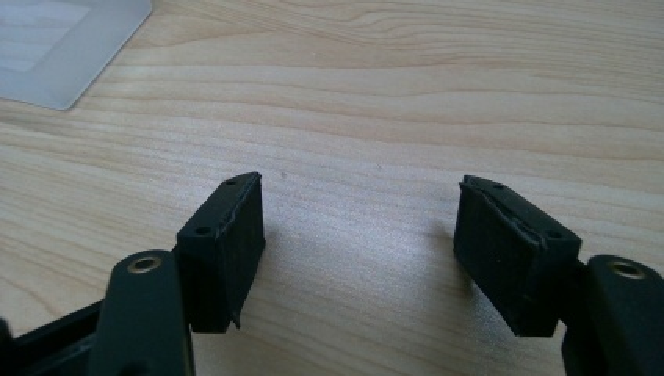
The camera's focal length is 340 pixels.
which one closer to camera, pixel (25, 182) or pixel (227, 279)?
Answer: pixel (227, 279)
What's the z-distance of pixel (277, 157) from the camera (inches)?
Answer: around 4.8 inches
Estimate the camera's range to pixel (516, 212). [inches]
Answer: around 2.8 inches
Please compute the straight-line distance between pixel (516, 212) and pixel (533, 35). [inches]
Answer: around 4.9 inches
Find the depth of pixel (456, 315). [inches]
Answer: around 3.8 inches
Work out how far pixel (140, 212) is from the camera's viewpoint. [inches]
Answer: around 4.4 inches
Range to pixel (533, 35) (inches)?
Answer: around 6.1 inches
